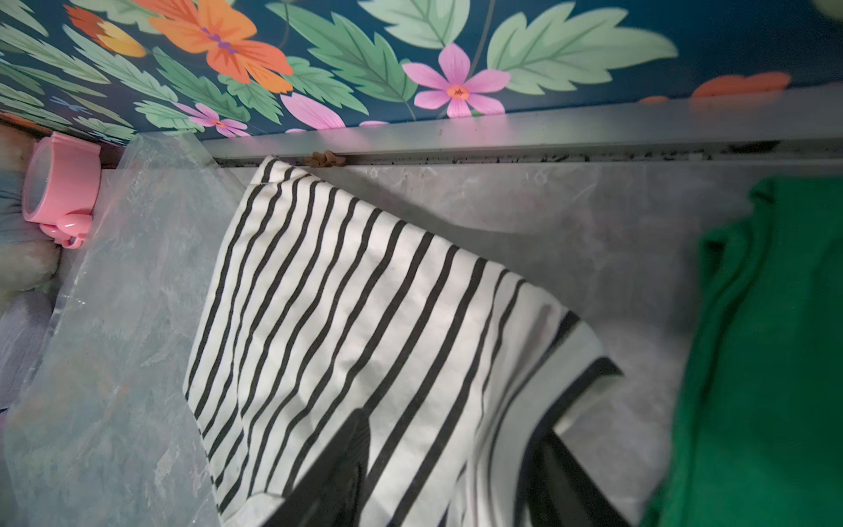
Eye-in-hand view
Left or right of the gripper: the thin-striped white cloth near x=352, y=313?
From the hand's current position, the thin-striped white cloth near x=352, y=313 is to the left.

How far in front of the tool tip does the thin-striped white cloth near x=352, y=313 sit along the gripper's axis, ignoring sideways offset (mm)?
In the gripper's forward direction, the gap from the tips to the thin-striped white cloth near x=352, y=313 measures 87 millimetres.

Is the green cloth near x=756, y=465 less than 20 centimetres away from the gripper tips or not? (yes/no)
yes

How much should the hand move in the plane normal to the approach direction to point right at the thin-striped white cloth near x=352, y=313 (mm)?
The in-plane displacement from the gripper axis to the thin-striped white cloth near x=352, y=313 amounts to 51 millimetres to the left and 24 millimetres down.

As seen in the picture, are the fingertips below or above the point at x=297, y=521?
In the picture, the fingertips are above the point at x=297, y=521.

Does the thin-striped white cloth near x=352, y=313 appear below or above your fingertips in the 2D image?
The thin-striped white cloth near x=352, y=313 appears above the fingertips in the 2D image.

